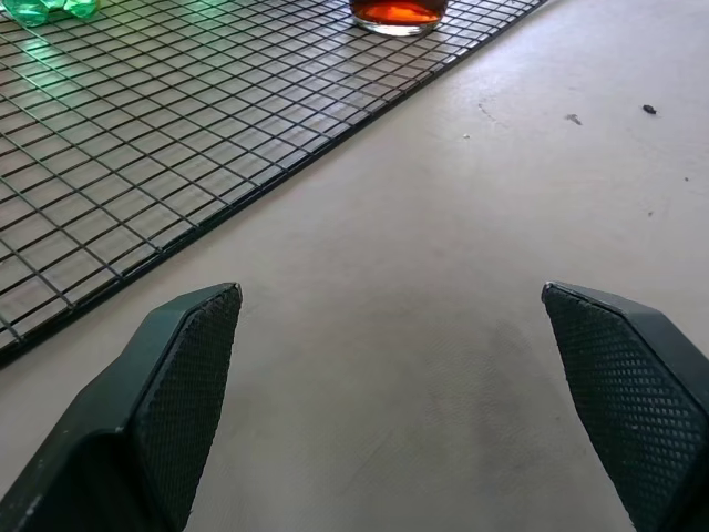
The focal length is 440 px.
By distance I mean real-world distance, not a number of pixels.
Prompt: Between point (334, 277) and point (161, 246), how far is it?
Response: Roughly 5.1 centimetres.

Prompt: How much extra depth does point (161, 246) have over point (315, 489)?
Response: Roughly 3.7 centimetres.

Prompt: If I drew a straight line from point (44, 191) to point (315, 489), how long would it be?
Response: Roughly 12.7 centimetres.

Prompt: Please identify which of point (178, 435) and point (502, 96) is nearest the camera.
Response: Point (178, 435).

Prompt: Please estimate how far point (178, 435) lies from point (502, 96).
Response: Roughly 20.6 centimetres.

